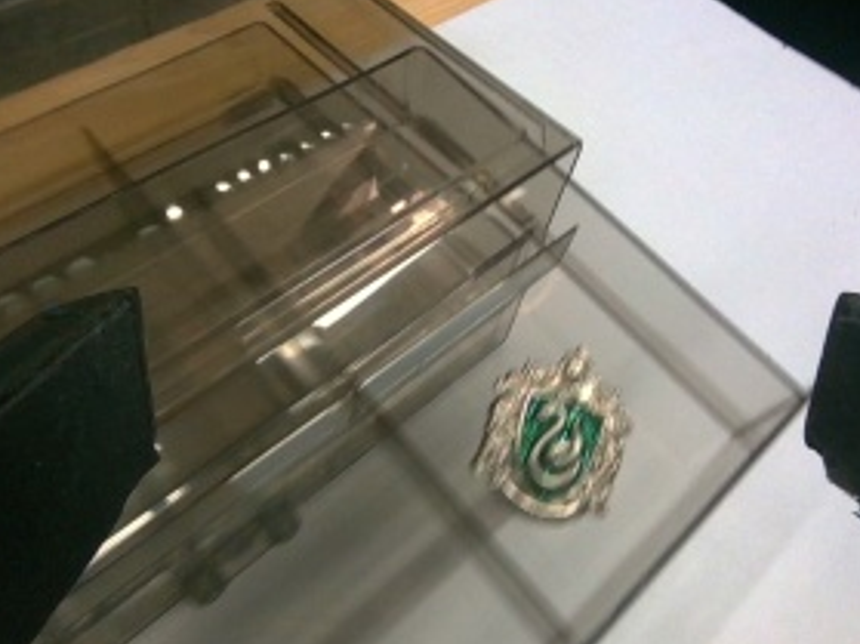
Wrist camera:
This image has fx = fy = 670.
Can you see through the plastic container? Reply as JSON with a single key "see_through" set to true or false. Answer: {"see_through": true}
The green-and-silver crest badge at (553, 432) less wide than 11 centimetres? Answer yes or no. Answer: yes
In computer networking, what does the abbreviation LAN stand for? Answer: Local area network
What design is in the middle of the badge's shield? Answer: The middle of the shield shows a curving silver snake.
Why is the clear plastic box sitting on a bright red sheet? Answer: The sheet by the plastic box is actually white, not red.
